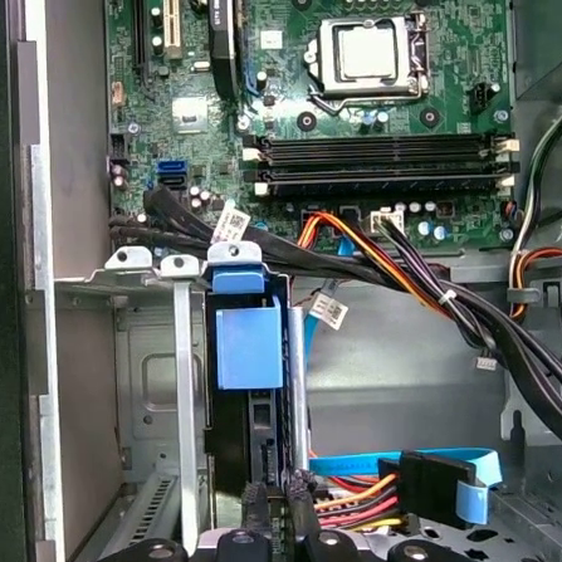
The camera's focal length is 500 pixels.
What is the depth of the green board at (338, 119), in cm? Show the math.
Actual size ≈ 24.1 cm
Edge pixels: (111, 119), (509, 119)
Size in pixels = 509 - 111 = 398 px
Distance = focal length * actual size / size in pixels = 500 * 24.1 / 398 = 30.3 cm
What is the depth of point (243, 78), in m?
0.285
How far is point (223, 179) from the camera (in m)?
0.301
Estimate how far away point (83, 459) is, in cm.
23.4
